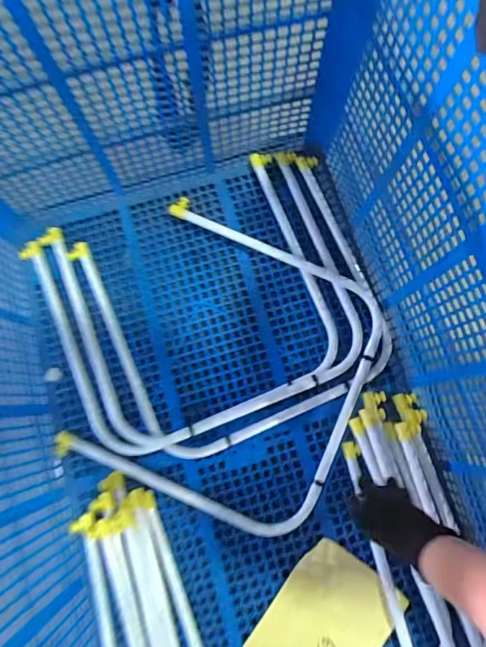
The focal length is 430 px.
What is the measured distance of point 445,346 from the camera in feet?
2.005

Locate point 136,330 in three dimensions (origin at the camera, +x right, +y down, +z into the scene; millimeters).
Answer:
(-190, 12, 760)

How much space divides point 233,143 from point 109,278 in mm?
331

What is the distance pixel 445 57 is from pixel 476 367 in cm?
36.2

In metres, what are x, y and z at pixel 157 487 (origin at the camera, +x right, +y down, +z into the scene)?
(-0.138, 0.266, 0.690)

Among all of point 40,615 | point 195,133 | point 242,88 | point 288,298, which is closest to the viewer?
point 40,615

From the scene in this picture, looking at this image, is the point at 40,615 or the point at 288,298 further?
the point at 288,298

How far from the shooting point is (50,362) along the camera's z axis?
2.443 ft

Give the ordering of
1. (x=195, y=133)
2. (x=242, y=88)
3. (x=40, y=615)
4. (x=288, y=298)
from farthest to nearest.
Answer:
(x=288, y=298) > (x=195, y=133) > (x=242, y=88) > (x=40, y=615)

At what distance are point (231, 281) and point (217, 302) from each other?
0.049m

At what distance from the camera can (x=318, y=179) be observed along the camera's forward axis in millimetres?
826

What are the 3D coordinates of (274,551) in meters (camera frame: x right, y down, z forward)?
(0.050, 0.362, 0.675)

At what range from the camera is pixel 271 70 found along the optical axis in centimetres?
62.1

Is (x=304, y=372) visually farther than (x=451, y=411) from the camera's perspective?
Yes

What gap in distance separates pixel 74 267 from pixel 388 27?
0.590m

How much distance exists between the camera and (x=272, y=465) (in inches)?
28.00

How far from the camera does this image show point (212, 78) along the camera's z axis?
604 mm

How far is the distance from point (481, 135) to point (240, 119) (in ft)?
1.291

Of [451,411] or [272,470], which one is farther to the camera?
[272,470]

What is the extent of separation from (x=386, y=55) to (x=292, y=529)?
0.682m

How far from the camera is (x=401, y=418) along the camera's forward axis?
2.341 ft

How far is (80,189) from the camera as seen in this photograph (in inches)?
29.24

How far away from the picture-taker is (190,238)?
2.616ft
